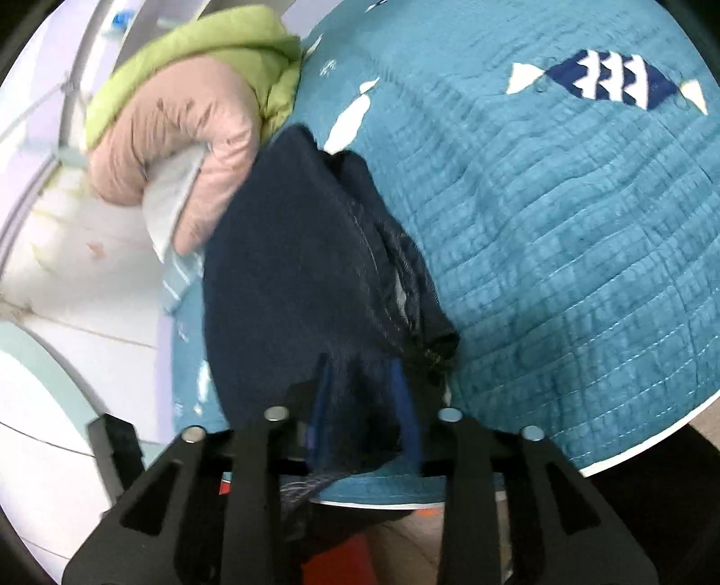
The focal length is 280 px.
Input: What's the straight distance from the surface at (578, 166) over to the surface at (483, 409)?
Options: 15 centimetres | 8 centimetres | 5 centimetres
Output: 15 centimetres
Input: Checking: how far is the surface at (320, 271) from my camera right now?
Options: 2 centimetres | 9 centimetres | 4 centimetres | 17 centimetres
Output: 17 centimetres
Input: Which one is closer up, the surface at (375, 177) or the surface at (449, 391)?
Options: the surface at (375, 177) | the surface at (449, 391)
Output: the surface at (449, 391)
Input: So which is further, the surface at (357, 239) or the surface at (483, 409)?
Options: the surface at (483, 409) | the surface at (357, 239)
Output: the surface at (357, 239)
